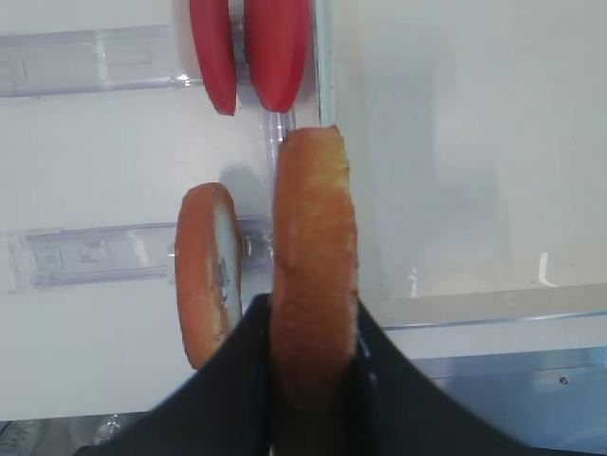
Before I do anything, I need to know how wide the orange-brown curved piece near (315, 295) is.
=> 0.6 inches
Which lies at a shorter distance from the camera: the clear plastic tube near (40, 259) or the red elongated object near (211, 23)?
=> The red elongated object
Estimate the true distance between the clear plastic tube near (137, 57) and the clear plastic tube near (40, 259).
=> 5.5 inches
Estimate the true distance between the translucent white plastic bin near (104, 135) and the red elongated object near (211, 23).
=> 4.8 inches
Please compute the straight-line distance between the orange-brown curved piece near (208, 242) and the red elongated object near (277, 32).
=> 3.8 inches
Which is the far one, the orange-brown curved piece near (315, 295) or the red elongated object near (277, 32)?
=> The red elongated object
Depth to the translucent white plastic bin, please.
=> 11.0 inches
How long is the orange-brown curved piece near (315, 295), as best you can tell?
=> 2.2 inches
